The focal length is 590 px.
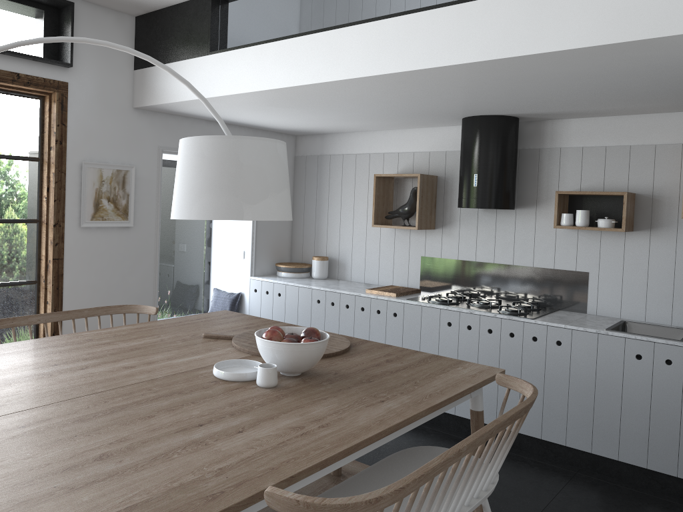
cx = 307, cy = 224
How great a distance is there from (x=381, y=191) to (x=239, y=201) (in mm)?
3223

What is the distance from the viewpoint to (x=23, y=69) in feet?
12.8

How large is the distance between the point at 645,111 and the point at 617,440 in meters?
2.10

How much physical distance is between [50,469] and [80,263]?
293cm

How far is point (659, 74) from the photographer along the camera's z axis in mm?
2853

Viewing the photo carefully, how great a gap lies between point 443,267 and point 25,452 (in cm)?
383

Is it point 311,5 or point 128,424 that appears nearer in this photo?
point 128,424

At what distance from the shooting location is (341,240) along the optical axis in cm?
562

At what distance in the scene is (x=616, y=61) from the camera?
2.64m

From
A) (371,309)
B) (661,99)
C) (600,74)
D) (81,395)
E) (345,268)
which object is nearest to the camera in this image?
(81,395)

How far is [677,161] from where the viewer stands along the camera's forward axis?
12.6ft

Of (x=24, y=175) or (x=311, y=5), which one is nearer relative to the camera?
(x=311, y=5)

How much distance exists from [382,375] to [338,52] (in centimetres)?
177

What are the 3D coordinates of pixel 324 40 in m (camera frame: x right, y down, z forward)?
(0.09, -1.04, 3.32)

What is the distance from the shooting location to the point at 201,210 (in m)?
1.99

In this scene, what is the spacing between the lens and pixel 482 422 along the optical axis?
2.62m

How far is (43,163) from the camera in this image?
13.6 feet

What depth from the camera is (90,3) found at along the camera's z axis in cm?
423

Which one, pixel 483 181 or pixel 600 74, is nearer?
pixel 600 74

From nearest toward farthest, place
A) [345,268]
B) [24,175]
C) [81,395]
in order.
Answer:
[81,395]
[24,175]
[345,268]

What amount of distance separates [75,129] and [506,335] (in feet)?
10.9

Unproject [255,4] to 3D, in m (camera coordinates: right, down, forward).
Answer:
(-0.34, -1.41, 3.79)

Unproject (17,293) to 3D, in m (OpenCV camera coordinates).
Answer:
(-2.01, 0.48, 4.08)
